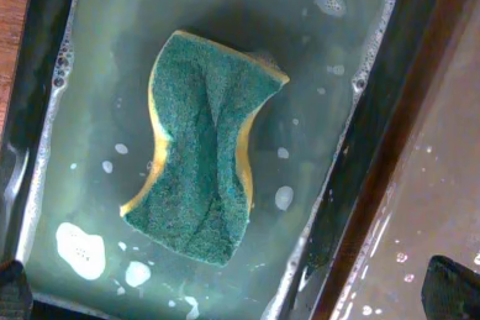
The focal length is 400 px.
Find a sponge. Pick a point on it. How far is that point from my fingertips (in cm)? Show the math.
Where the fingertips would meet: at (225, 280), depth ≈ 9.5 cm
Sponge: at (205, 145), depth ≈ 21.4 cm
Ahead = object depth − fingertip depth = 21.4 − 9.5 = 11.9 cm
Right of the fingertips ≈ -1.2 cm
Down from the fingertips ≈ -3.0 cm
Distance = √(ahead² + right² + down²) = √(11.9² + (-1.2)² + (-3.0)²) = 12.3 cm
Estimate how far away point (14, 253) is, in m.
0.254
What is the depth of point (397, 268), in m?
0.260
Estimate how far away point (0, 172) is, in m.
0.223
